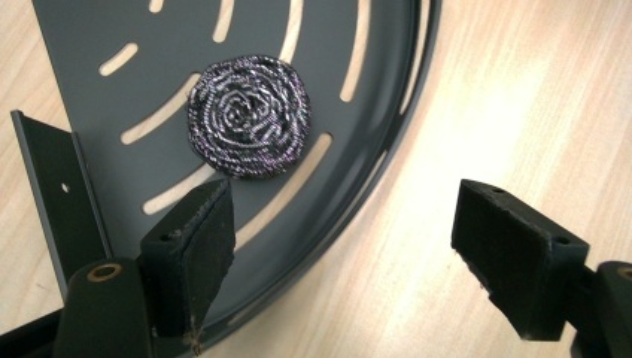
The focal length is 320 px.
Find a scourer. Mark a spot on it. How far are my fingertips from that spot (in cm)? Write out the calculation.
Where the fingertips would meet: at (343, 200), depth ~ 11.4 cm
Scourer: at (248, 115), depth ~ 14.3 cm
Ahead = object depth - fingertip depth = 14.3 - 11.4 = 2.9 cm
Right of the fingertips ~ -4.0 cm
Down from the fingertips ~ -3.5 cm
Total distance = sqrt(ahead**2 + right**2 + down**2) = sqrt(2.9**2 + (-4.0)**2 + (-3.5)**2) = 6.1 cm
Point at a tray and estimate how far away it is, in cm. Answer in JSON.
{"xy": [97, 45], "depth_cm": 18.2}
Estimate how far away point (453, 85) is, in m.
0.19
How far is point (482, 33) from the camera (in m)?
0.20
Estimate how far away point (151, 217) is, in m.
0.17
